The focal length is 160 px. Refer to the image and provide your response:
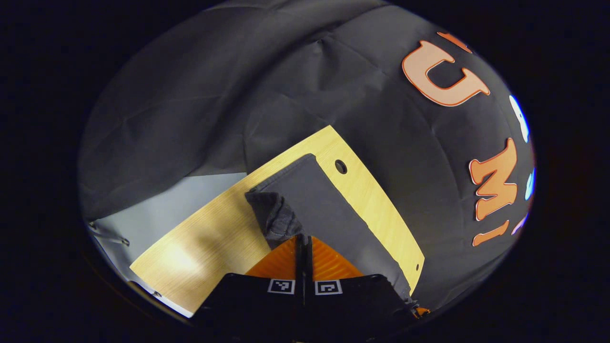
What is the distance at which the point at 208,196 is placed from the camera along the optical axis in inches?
33.64

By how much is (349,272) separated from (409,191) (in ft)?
1.968

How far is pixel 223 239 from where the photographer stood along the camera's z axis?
0.679 ft

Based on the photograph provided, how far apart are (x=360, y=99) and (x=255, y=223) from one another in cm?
55.5

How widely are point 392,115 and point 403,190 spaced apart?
1.144 feet

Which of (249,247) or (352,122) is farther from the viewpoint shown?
(352,122)

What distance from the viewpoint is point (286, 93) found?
56.3 cm

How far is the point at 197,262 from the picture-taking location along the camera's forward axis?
6.34 inches

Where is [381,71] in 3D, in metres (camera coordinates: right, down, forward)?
(0.269, -0.409, 0.359)

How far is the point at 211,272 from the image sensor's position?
16.6cm

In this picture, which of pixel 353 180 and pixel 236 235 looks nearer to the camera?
pixel 236 235

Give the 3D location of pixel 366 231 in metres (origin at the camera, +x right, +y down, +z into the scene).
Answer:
(0.185, 0.189, 0.403)

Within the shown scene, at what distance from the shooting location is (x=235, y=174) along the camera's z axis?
3.369 ft

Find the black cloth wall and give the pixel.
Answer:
[214,85]

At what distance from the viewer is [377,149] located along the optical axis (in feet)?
1.789

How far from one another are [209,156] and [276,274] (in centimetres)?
85.9

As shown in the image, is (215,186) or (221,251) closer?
(221,251)

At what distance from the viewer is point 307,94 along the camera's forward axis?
552 mm
